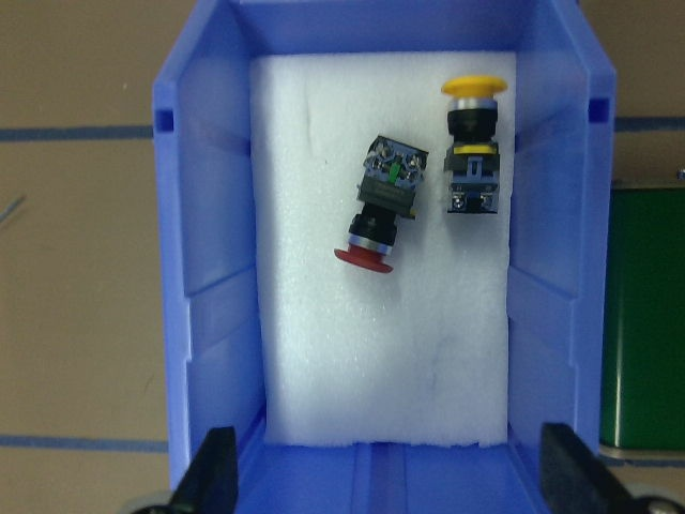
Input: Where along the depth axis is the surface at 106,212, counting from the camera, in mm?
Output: 372 millimetres
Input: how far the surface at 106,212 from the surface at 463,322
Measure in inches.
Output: 10.7 inches
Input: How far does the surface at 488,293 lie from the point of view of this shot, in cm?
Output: 32.8 centimetres
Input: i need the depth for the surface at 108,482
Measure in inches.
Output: 15.5 inches
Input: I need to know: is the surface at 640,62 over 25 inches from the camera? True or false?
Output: false
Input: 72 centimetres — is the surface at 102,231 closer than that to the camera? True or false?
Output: true
